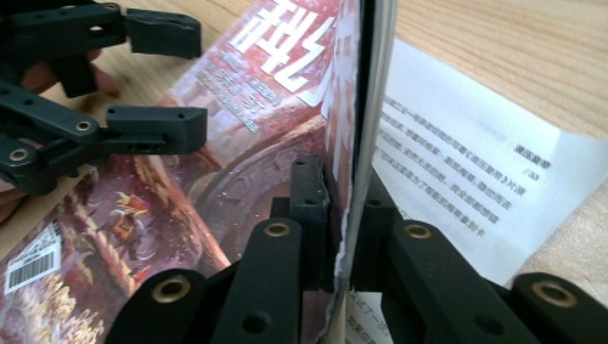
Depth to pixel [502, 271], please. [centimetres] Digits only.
11.2
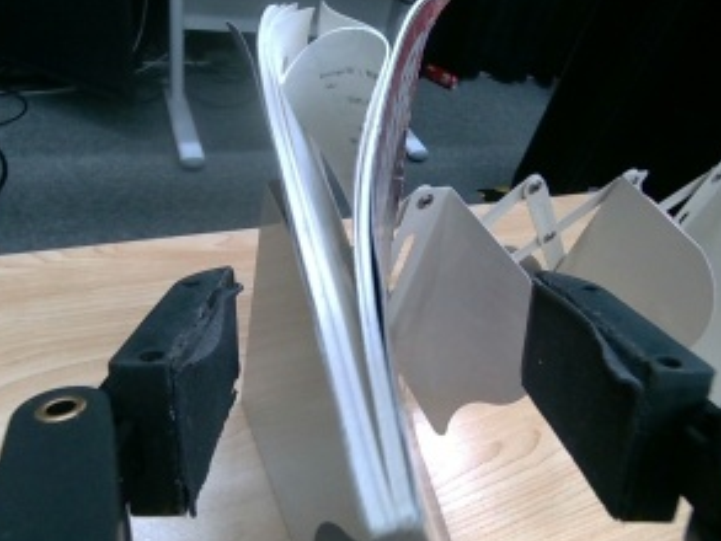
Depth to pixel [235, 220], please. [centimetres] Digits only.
141.8
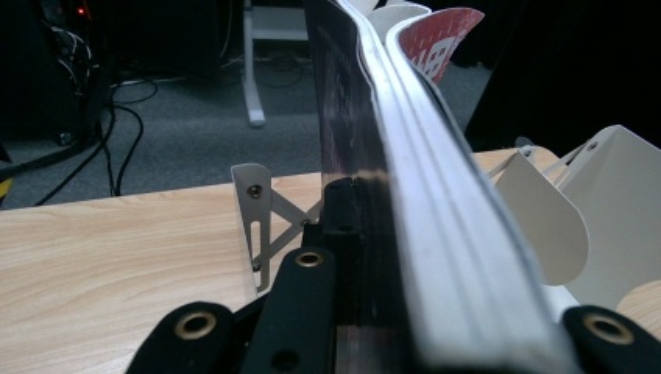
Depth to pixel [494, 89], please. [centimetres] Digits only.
131.6
